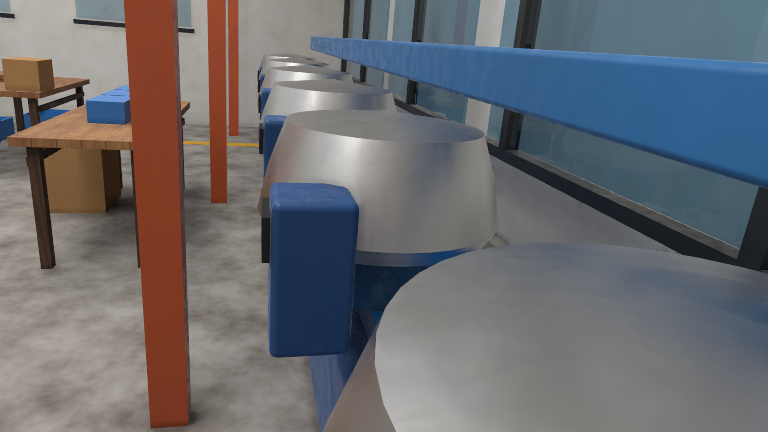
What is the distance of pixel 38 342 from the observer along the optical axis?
240.8 centimetres

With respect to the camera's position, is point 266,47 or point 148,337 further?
point 266,47

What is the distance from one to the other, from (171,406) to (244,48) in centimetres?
695.5

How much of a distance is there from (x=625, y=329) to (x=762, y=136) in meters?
0.50

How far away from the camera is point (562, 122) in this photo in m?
1.23

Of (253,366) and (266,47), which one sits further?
(266,47)

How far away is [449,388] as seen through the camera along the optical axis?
374 mm

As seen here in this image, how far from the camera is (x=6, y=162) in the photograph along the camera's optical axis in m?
5.24

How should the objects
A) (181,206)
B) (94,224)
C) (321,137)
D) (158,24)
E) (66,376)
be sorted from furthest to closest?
(94,224) > (66,376) > (181,206) > (158,24) > (321,137)

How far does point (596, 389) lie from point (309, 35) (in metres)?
8.37

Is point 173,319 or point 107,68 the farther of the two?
point 107,68

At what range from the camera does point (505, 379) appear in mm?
380

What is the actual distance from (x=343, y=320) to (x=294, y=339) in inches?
4.94

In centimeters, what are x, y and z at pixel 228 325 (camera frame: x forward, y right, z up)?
(267.9, -77.9, -54.8)

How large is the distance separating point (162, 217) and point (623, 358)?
159.9 centimetres

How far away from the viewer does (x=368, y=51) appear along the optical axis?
3365 mm

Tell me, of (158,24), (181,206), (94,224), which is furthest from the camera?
(94,224)

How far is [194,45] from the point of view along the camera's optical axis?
782.0 centimetres

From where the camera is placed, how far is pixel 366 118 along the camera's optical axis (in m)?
1.53

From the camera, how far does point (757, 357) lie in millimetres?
392

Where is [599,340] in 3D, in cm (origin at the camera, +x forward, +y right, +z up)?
(42.1, 17.0, -9.8)

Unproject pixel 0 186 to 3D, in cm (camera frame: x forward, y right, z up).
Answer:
(450.4, -322.8, 24.8)

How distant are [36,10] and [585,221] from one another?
7.94 metres
